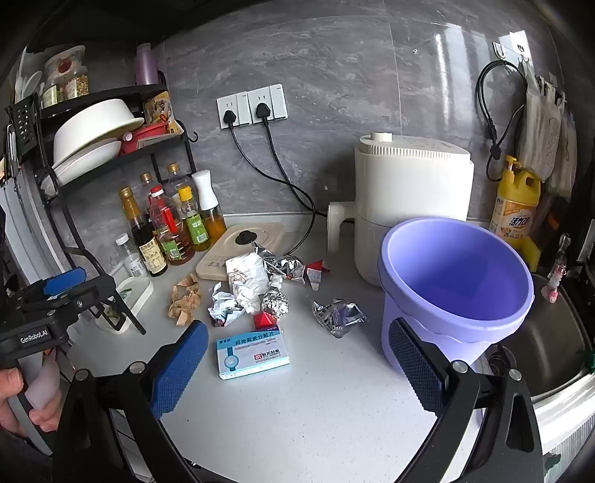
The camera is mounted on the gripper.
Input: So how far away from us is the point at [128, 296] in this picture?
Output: Roughly 0.434 m
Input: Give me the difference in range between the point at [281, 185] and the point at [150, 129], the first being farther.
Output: Roughly 0.187 m
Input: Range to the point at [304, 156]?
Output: Roughly 0.514 m
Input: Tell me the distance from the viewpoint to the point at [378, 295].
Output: Roughly 0.395 m
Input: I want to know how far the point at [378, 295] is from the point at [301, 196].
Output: Roughly 0.320 m
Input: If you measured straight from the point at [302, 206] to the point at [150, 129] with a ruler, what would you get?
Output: Roughly 0.437 m
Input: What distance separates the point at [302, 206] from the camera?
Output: Roughly 0.592 m
